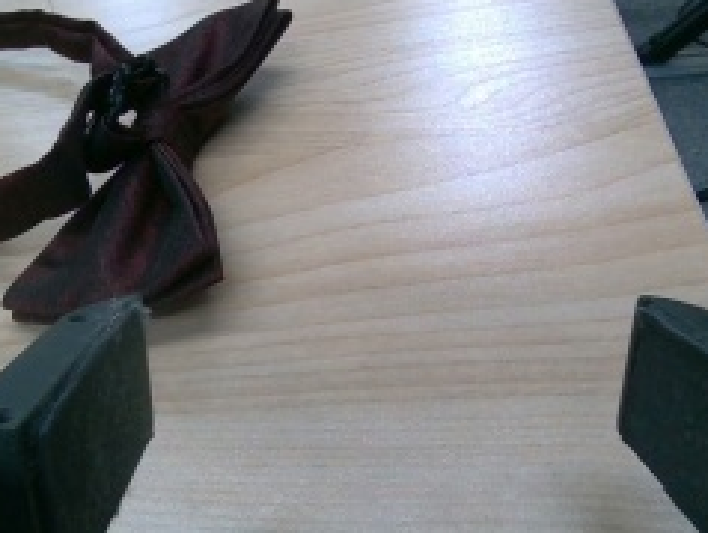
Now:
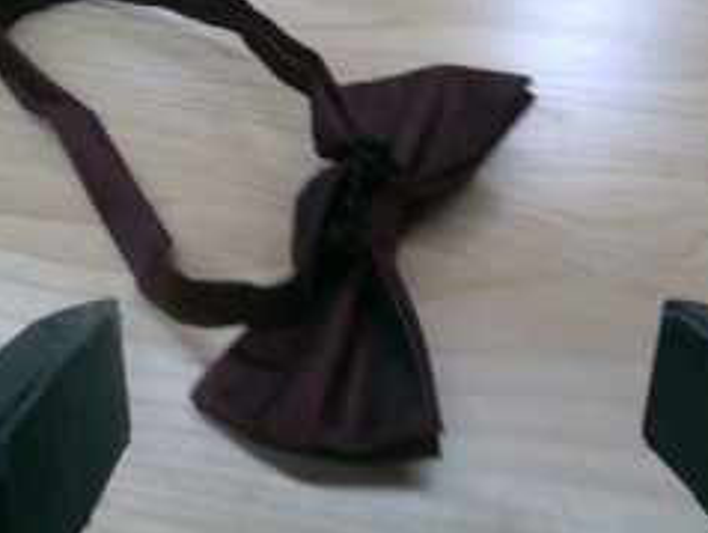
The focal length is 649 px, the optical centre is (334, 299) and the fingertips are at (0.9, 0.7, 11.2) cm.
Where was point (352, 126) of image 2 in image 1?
[121, 57]
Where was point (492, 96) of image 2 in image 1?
[249, 17]
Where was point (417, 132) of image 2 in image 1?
[192, 60]
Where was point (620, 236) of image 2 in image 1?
[393, 105]
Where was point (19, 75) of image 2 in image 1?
out of view
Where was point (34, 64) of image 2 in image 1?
out of view
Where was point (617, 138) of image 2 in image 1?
[385, 41]
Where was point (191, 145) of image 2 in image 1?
[13, 138]
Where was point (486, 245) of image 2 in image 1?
[276, 140]
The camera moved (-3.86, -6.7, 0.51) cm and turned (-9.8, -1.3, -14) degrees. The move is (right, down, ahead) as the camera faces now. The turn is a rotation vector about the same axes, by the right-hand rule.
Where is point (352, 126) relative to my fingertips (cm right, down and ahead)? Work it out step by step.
Same point in image 1: (121, 57)
Lens distortion: small
Corrected for the turn = (121, 57) rotated by (9.8, 1.3, 14) degrees = (203, -125)
Shift in y = -125 - 126 = -251 px
Pixels from centre = -125 - 299 = -424 px
Depth = (focal length * move down - pixels from centre * move ahead) / shift = (649 * (-6.7) - (-424) * 0.51) / (-251) = (-4348.3 - (-216.24)) / (-251) = -4132.06 / (-251) = 16.5 cm
Right of the camera = (x - centre x) * depth / focal length = (352 - 334) * 16.5 / 649 = 0.5 cm
Down from the camera = (y - centre y) * depth / focal length = (126 - 299) * 16.5 / 649 = -4.4 cm
From the fingertips = (right, down, depth) - fingertips = (0.5, -4.4, 16.5) - (0.9, 0.7, 11.2) = (-0.4, -5.1, 5.3) cm
Between the fingers? no
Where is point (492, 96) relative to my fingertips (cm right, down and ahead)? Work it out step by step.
Same point in image 1: (249, 17)
Lens distortion: small
Corrected for the turn = (249, 17) rotated by (9.8, 1.3, 14) degrees = (348, -138)
Shift in y = -138 - 96 = -234 px
Pixels from centre = -138 - 299 = -437 px
Depth = (focal length * move down - pixels from centre * move ahead) / shift = (649 * (-6.7) - (-437) * 0.51) / (-234) = (-4348.3 - (-222.87)) / (-234) = -4125.43 / (-234) = 17.6 cm
Right of the camera = (x - centre x) * depth / focal length = (492 - 334) * 17.6 / 649 = 4.3 cm
Down from the camera = (y - centre y) * depth / focal length = (96 - 299) * 17.6 / 649 = -5.5 cm
From the fingertips = (right, down, depth) - fingertips = (4.3, -5.5, 17.6) - (0.9, 0.7, 11.2) = (3.4, -6.2, 6.4) cm
Between the fingers? no
